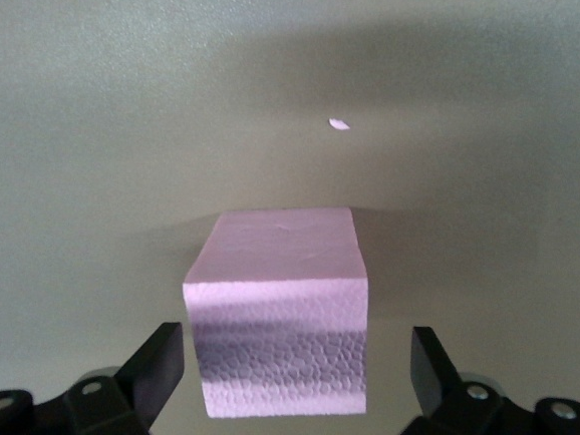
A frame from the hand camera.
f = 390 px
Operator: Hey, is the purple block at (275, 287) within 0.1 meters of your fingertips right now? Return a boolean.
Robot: True
